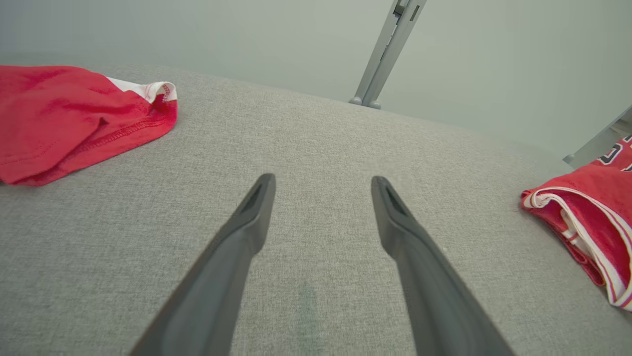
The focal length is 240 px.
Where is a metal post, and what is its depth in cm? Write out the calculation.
Location: (384, 54)
Edge pixels: (374, 46), (398, 56)
Size in pixels = √((398 − 374)² + (56 − 46)²) = 26 px
Actual size ≈ 6.8 cm
Distance from the camera = focal length × actual size ÷ size in pixels = 240 × 6.8 ÷ 26 = 62.8 cm
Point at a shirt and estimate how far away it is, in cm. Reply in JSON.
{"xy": [64, 118], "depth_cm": 17.2}
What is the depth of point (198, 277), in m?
0.06
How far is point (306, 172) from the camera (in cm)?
22.5
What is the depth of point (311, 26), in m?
0.54
